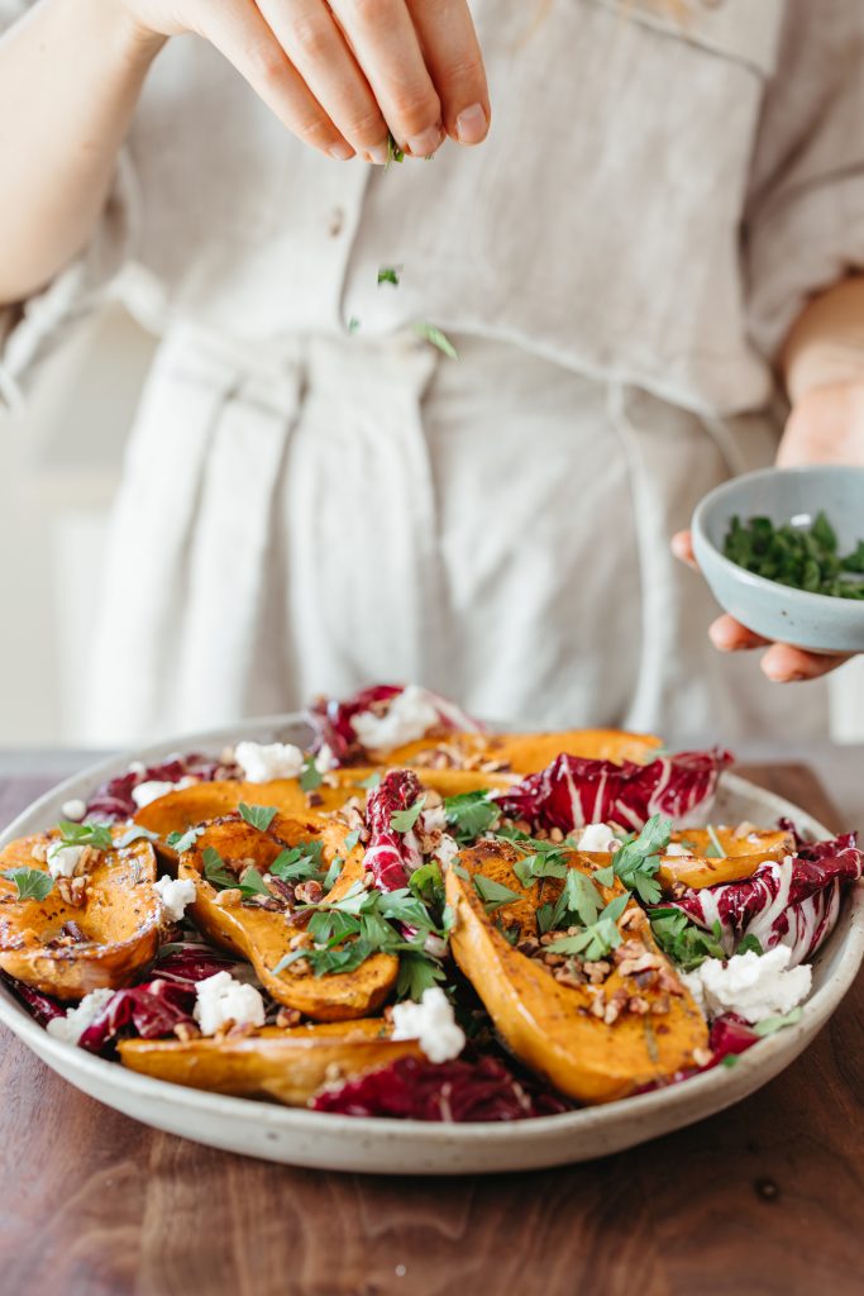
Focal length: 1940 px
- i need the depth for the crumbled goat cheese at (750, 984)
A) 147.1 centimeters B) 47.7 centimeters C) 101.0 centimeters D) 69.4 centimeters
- D)
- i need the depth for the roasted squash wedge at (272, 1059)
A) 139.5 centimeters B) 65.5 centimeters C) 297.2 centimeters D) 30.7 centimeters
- B)
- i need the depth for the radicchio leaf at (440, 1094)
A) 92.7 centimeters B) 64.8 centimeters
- B)
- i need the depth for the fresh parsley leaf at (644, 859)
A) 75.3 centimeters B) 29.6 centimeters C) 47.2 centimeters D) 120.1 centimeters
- A)
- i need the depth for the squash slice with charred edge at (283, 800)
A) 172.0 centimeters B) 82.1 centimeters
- B)
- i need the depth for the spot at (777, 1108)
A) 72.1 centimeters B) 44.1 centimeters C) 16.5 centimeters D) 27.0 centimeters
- A)
